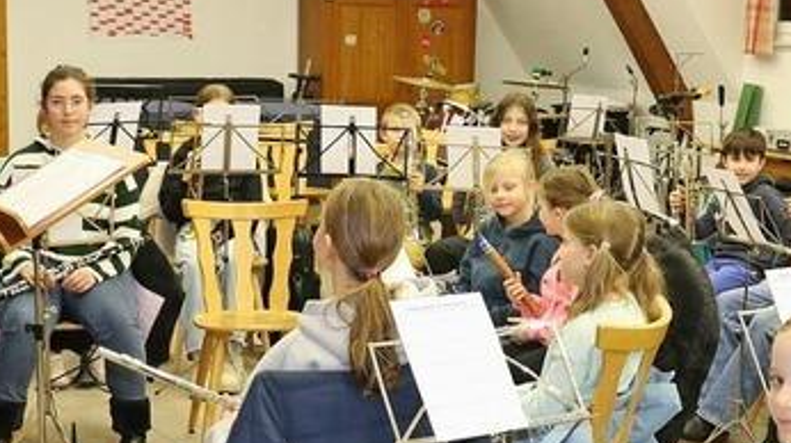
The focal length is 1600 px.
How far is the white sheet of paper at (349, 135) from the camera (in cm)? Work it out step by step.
Opposite edges: (347, 105), (347, 176)
True span ≈ 33.0 cm
Span in pixels = 176 − 105 = 71 px
Depth = focal length × true span / span in pixels = 1600 × 33.0 / 71 = 743.7 cm
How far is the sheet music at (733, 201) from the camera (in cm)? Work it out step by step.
Opposite edges: (716, 168), (754, 244)
True span ≈ 33.1 cm
Span in pixels = √((754 − 716)² + (244 − 168)²) = 85 px
Depth = focal length × true span / span in pixels = 1600 × 33.1 / 85 = 623.1 cm
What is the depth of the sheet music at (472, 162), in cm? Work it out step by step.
Opposite edges: (471, 126), (471, 192)
True span ≈ 29.4 cm
Span in pixels = 192 − 126 = 66 px
Depth = focal length × true span / span in pixels = 1600 × 29.4 / 66 = 712.7 cm
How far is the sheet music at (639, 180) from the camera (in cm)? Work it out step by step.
Opposite edges: (628, 135), (646, 213)
True span ≈ 33.6 cm
Span in pixels = √((646 − 628)² + (213 − 135)²) = 80 px
Depth = focal length × true span / span in pixels = 1600 × 33.6 / 80 = 672.0 cm
